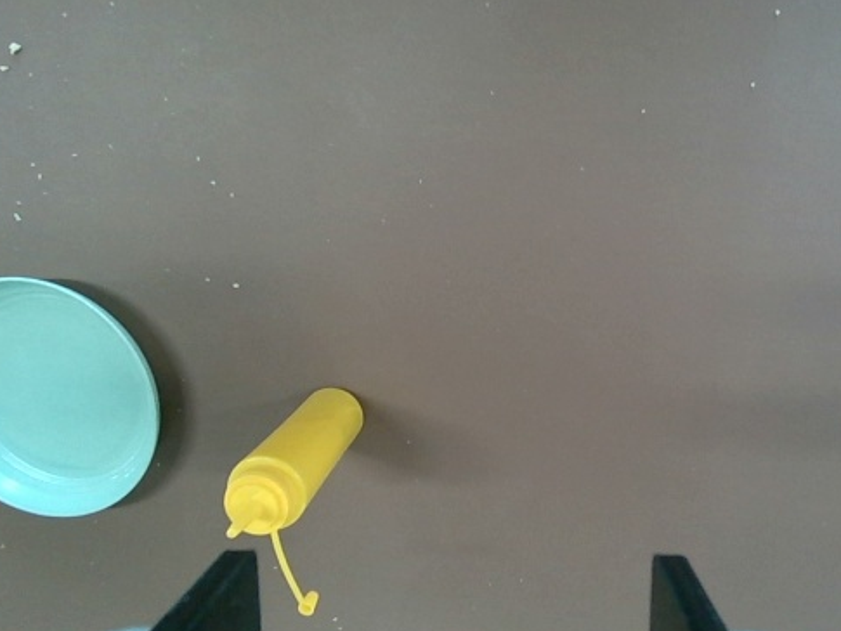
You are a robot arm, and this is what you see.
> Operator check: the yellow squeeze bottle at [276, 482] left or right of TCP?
Left.
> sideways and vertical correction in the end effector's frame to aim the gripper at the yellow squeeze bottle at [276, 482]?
Left by 11.9 centimetres, then down by 5.6 centimetres.
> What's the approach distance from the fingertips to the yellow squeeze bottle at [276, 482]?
21.7 centimetres.
